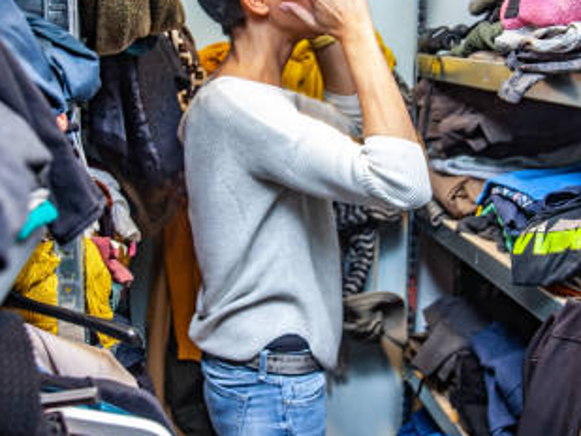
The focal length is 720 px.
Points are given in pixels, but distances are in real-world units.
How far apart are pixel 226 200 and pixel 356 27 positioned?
1.17ft

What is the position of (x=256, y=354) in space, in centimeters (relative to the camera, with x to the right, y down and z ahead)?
(-6, 23, 124)

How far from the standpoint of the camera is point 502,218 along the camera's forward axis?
1.41m

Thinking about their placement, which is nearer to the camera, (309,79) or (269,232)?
(269,232)

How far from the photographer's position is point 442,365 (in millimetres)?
1730

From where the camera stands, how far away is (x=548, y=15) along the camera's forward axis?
1232mm

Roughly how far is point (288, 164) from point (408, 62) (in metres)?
1.00

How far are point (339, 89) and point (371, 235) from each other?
19.8 inches

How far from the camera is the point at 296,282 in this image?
1.23 meters

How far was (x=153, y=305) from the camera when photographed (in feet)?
5.93

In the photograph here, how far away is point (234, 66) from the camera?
4.14 ft

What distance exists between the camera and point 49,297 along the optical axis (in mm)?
951

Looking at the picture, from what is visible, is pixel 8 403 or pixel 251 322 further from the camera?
pixel 251 322

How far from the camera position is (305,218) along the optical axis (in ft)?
4.12

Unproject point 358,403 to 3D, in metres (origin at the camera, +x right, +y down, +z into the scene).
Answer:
(0.20, 0.54, 2.16)

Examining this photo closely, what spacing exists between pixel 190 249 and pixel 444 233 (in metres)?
0.60

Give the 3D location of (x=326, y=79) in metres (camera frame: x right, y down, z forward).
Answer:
(0.08, -0.31, 1.58)

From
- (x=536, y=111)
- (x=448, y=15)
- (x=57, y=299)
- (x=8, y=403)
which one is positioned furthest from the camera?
(x=448, y=15)

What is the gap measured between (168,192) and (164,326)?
16.6 inches

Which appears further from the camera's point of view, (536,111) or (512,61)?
(536,111)

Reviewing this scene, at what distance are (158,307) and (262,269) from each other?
0.66m

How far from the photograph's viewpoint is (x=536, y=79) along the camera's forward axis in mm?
1250

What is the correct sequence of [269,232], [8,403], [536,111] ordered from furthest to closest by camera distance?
[536,111]
[269,232]
[8,403]
